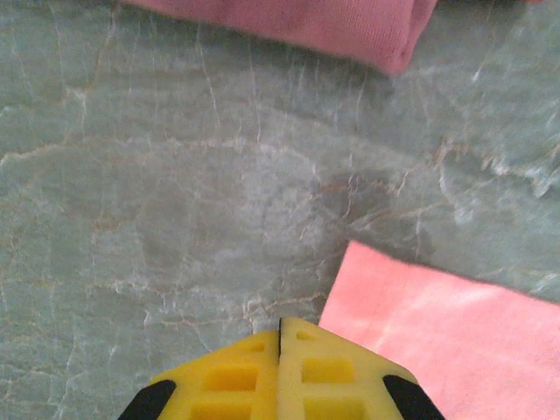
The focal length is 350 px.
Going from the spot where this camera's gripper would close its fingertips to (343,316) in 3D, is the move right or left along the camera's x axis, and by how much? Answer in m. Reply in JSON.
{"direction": "right", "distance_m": 0.023}

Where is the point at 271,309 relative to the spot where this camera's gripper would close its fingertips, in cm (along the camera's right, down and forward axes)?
(-0.3, 0.2, 3.5)

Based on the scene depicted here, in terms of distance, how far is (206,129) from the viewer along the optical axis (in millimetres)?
132

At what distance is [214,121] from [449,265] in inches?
3.89

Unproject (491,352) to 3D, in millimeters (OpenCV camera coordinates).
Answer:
(72, 47, 113)

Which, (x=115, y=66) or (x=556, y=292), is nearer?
(x=556, y=292)

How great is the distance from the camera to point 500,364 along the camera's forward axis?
11.3 centimetres

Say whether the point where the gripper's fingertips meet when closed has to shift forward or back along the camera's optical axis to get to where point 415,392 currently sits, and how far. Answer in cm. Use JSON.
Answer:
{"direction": "back", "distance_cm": 3.5}

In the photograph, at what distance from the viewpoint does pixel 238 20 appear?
0.10 metres

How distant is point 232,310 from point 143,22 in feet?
0.39

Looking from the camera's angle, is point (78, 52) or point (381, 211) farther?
point (78, 52)

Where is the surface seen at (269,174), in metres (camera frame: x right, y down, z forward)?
(-0.002, -0.013, 0.128)

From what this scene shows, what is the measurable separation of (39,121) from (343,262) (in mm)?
141

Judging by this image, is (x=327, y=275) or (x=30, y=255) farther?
(x=30, y=255)

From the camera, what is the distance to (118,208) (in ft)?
0.46

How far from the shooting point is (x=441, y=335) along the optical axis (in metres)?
0.12

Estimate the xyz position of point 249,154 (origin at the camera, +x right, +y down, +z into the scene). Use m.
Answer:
(-0.010, -0.021, 0.129)

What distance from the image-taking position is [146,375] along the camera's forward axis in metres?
0.14

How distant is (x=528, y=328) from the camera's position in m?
0.11

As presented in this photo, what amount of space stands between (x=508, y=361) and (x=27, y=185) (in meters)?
0.20

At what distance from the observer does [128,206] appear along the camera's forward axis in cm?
14.0

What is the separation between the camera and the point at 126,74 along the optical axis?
138 millimetres

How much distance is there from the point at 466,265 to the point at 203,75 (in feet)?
0.38

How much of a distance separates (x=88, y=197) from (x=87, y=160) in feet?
0.05

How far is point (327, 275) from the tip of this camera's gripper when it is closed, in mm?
37
